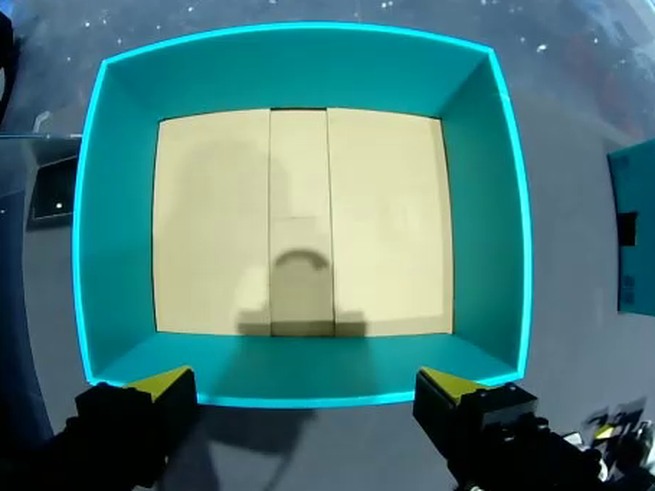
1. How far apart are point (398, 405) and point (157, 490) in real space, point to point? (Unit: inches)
15.7 in.
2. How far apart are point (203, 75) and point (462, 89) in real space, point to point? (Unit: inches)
10.6 in.
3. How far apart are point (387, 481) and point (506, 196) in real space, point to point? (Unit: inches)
15.4 in.
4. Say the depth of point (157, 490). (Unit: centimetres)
30.2 cm.
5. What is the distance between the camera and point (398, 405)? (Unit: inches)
13.1 in.
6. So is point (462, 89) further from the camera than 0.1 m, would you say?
Yes.
